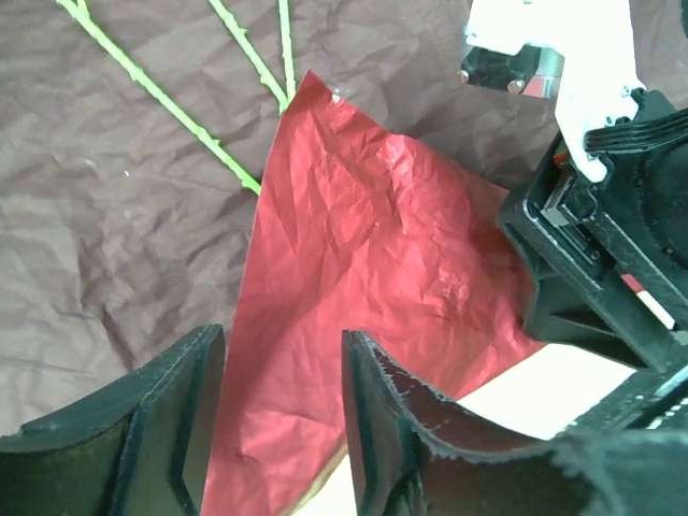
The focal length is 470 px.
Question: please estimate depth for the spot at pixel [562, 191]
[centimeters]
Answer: It's about 18.3 cm away.

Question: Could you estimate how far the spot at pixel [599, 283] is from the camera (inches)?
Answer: I'd say 7.9 in.

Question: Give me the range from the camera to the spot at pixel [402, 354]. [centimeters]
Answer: Approximately 23.2 cm.

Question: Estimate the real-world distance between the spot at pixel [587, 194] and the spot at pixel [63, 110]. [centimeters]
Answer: It comes to 25.2 cm.

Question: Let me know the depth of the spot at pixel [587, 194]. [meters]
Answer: I'd say 0.178 m.

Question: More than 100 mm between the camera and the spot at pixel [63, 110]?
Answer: Yep

